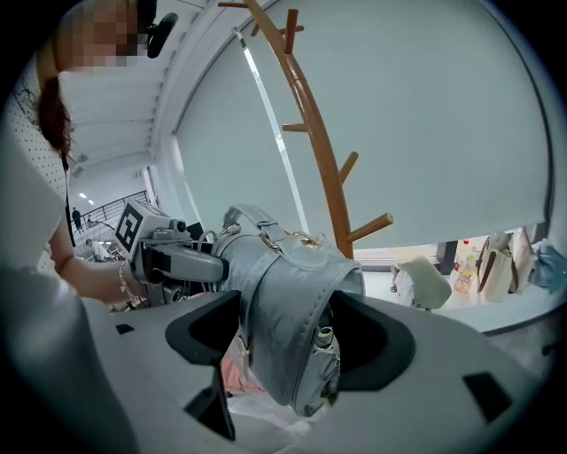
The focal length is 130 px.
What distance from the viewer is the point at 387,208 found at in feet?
1.799

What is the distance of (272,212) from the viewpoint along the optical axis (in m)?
0.969

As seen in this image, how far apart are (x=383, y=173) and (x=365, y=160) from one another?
0.102 metres

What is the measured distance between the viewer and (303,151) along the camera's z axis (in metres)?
0.677

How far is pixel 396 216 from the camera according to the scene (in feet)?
1.756

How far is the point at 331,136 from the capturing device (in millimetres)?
567

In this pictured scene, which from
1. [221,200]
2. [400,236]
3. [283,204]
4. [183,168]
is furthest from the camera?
[183,168]

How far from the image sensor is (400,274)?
20.85 inches

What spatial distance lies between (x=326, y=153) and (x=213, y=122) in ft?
4.507

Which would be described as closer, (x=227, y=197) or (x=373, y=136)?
(x=373, y=136)

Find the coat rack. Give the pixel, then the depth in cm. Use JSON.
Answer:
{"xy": [310, 134], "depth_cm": 20.0}

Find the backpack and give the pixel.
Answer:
[288,311]

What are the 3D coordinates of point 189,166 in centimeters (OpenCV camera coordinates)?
(-131.2, -83.2, 153.6)

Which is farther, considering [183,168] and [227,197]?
[183,168]

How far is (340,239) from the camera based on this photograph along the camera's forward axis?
9.37 inches

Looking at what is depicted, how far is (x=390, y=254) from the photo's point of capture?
80.0 cm

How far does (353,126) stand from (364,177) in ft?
0.816

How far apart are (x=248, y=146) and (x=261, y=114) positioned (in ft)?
0.794

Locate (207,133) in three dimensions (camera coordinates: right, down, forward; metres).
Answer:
(-0.764, -0.932, 1.078)
